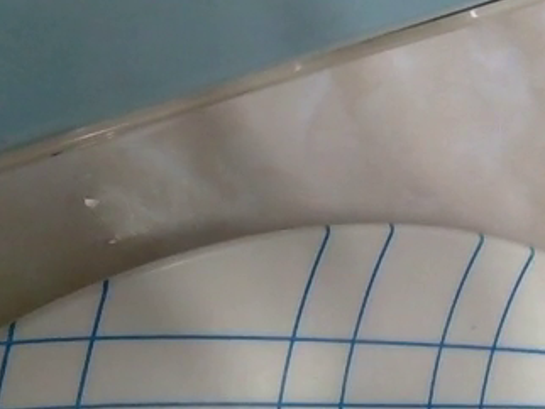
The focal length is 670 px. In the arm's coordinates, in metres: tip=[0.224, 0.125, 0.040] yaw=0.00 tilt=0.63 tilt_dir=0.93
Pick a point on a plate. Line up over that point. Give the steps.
Plate: at (325, 377)
Spot straight below the gripper: (231, 323)
Offset right in the image ≈ 0.019 m
Offset up in the image ≈ -0.013 m
Image right, in the arm's axes = (cos(yaw), sin(yaw)) = (cos(0.00), sin(0.00)) = (1.000, 0.000)
Image up, in the arm's axes = (-sin(yaw), cos(yaw)) = (0.000, 1.000)
Move = offset right × image right + offset up × image up = 0.019 × (1.000, 0.000) + (-0.013) × (0.000, 1.000) = (0.019, -0.013) m
Goal = tip + move = (0.224, 0.125) + (0.019, -0.013) = (0.243, 0.112) m
Length of the move = √(0.019² + (-0.013)²) = 0.023 m
Lined up already (within 0.02 m)? 0.023 ≥ 0.02, so no
